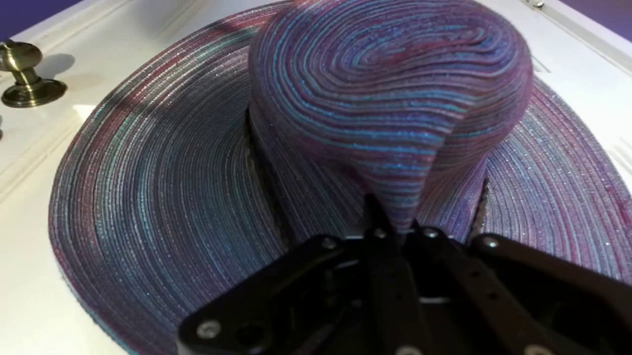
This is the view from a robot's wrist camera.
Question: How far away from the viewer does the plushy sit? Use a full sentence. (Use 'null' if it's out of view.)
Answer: null

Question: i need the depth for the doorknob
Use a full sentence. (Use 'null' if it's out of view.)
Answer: The doorknob sits 0.423 m from the camera.

